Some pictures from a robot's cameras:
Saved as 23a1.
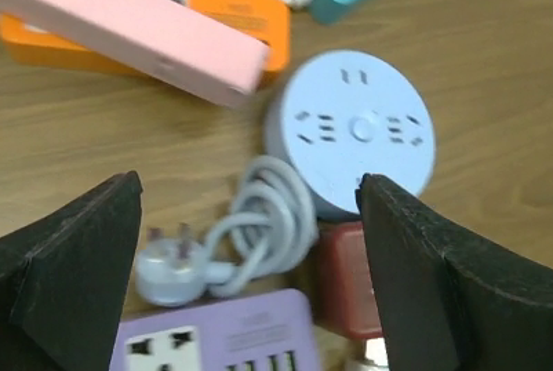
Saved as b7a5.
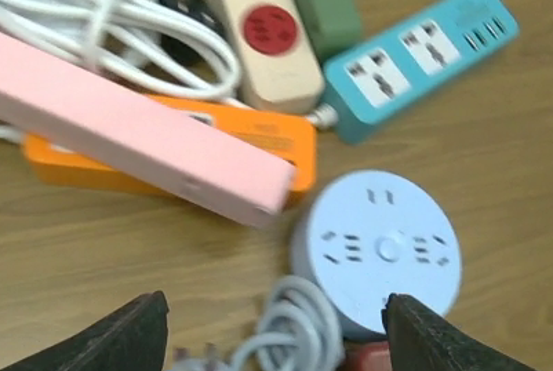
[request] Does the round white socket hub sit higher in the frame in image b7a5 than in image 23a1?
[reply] no
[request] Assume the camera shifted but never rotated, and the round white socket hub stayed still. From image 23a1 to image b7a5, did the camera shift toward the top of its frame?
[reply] yes
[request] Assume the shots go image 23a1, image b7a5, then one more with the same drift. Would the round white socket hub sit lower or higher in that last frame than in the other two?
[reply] lower
